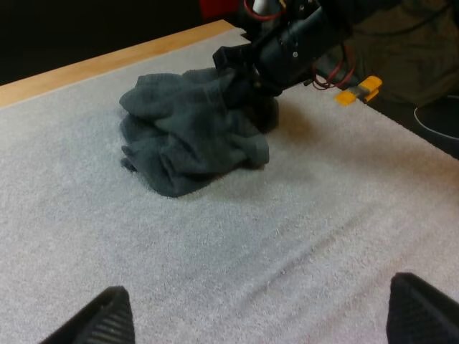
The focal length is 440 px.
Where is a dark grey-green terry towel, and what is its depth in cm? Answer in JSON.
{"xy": [187, 140], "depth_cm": 52.6}
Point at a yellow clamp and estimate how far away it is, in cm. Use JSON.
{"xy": [366, 91], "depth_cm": 70.8}
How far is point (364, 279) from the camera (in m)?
0.447
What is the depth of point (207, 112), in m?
0.553
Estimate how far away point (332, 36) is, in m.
0.452
